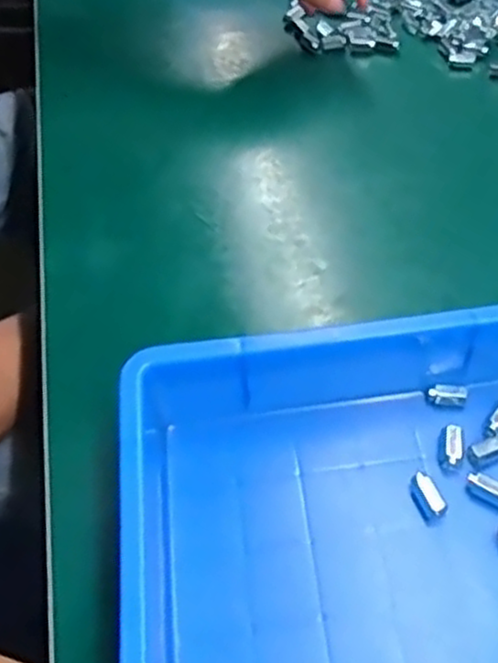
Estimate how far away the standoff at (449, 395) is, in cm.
41.8
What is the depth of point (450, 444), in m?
0.39
